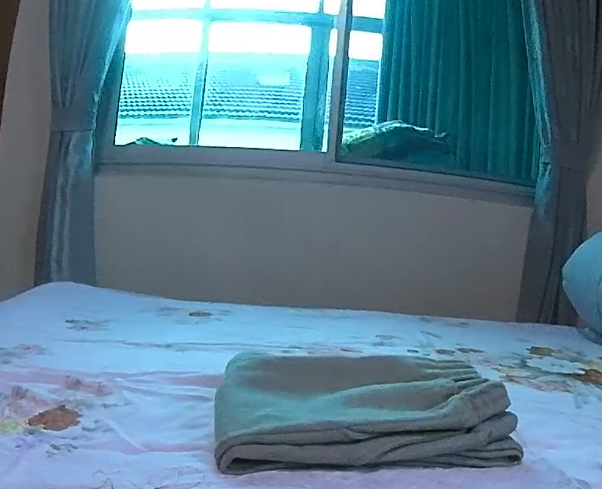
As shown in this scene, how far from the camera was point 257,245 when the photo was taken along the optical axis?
1.998 metres

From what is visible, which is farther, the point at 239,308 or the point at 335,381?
the point at 239,308

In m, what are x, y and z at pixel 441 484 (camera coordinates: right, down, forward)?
(0.120, 0.202, 0.460)

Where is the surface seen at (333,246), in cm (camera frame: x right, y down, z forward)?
(11.1, 0.7, 200.6)

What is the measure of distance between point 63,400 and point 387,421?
0.383 m

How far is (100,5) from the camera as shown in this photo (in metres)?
1.867

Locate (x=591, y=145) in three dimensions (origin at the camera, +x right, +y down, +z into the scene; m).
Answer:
(1.038, -0.400, 1.940)

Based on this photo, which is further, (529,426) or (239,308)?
(239,308)

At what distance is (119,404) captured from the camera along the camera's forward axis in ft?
2.095

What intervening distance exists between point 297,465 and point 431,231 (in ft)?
5.328

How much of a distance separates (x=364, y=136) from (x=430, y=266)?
544 millimetres

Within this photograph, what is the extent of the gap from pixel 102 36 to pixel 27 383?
154.8 centimetres

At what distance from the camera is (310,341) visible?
1068 mm

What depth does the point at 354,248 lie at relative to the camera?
200.9cm

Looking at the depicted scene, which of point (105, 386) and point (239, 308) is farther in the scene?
point (239, 308)

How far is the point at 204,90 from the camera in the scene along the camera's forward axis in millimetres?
2131

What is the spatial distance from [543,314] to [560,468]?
1.535 m

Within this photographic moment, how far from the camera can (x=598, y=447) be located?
1.844ft

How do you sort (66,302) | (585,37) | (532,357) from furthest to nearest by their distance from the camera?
(585,37), (66,302), (532,357)

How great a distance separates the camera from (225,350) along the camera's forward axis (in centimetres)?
94.0

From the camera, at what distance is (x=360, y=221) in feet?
6.612

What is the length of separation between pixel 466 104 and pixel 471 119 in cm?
6.1

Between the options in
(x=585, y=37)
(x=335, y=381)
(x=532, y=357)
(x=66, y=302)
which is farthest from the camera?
(x=585, y=37)
